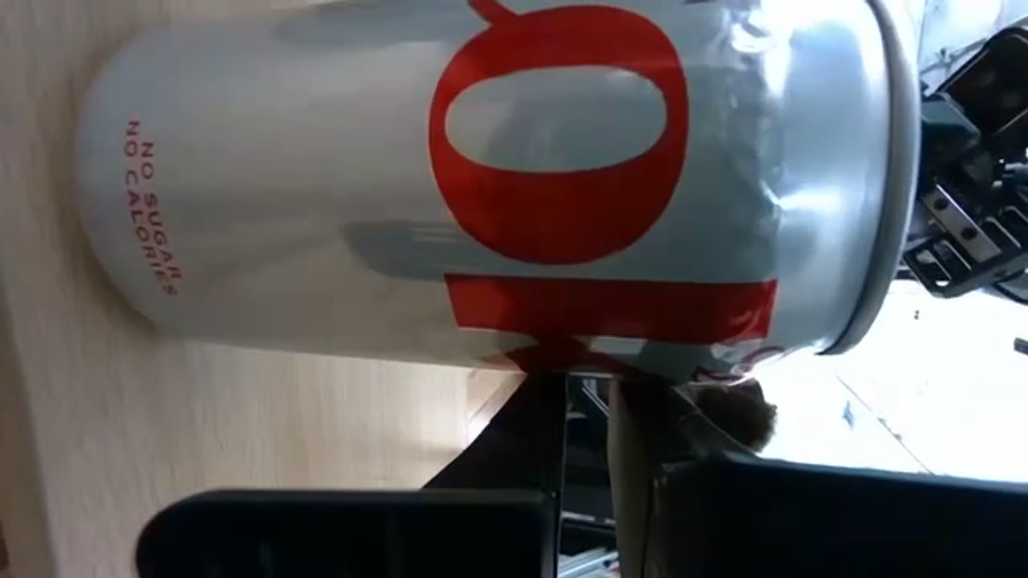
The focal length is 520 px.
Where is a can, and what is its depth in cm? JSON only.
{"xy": [540, 185], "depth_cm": 7.0}
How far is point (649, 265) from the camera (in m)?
0.073
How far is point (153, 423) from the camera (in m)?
0.105
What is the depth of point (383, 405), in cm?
19.8
